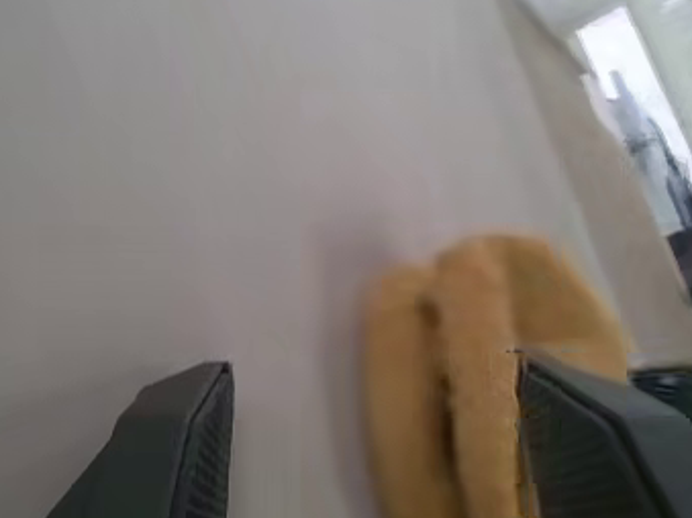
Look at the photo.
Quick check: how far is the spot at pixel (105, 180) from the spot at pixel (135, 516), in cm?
5.3 cm

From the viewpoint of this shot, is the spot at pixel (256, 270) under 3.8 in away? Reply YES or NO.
NO

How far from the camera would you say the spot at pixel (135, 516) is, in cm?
7.0 cm

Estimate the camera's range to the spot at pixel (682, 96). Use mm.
402 mm

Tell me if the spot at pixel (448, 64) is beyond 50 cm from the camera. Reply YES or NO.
NO

